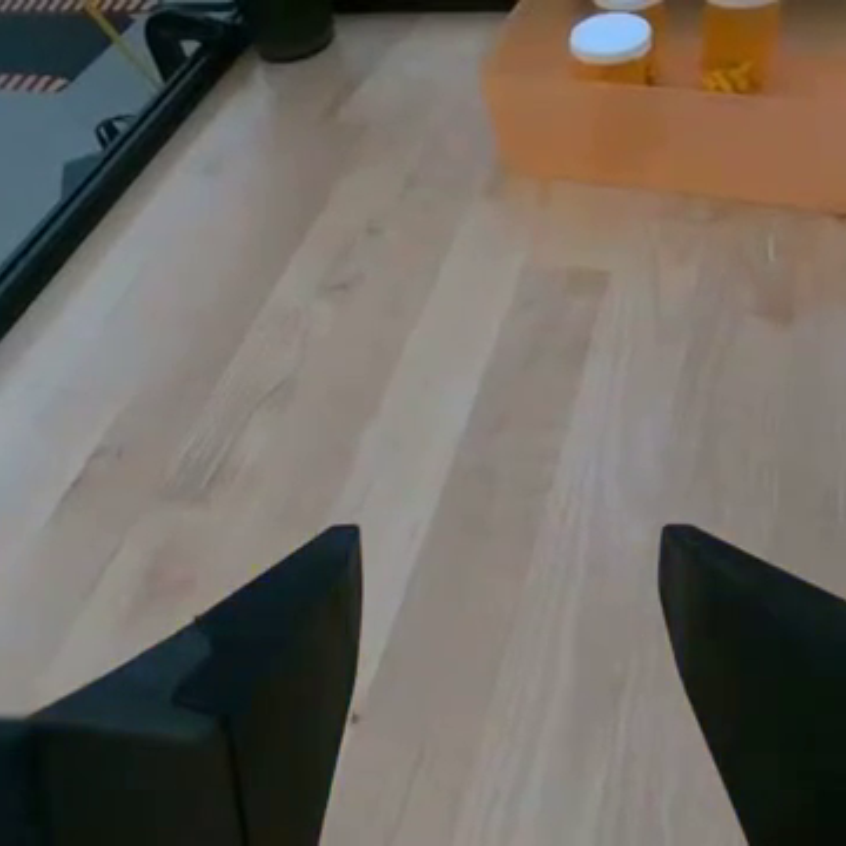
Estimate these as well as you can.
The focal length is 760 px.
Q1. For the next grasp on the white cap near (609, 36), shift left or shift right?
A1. right

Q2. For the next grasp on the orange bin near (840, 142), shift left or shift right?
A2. right

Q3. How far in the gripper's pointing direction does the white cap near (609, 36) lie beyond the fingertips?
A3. 14.8 in

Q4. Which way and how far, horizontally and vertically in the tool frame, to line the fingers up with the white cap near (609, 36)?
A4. 3.1 in right, 4.6 in up

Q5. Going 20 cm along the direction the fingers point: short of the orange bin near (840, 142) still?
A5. yes

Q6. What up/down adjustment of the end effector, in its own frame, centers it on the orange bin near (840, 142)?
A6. 2.4 in up

